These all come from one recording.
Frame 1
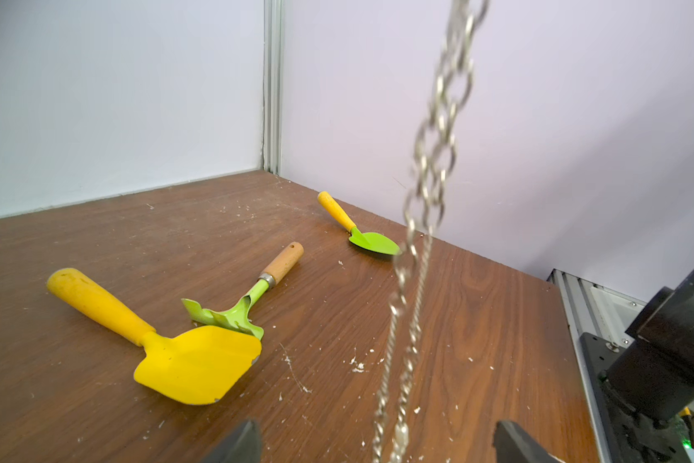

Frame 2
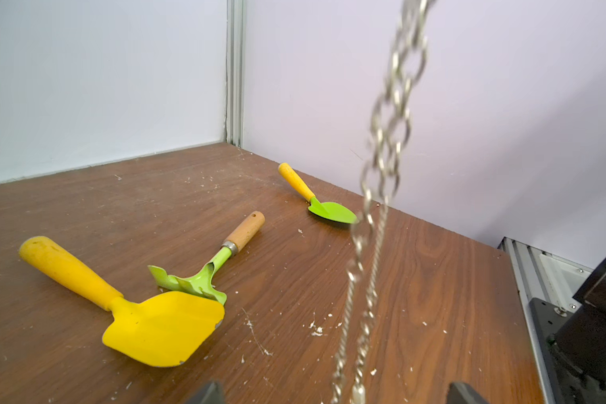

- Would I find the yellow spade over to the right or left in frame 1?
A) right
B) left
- B
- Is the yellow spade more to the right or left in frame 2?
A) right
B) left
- B
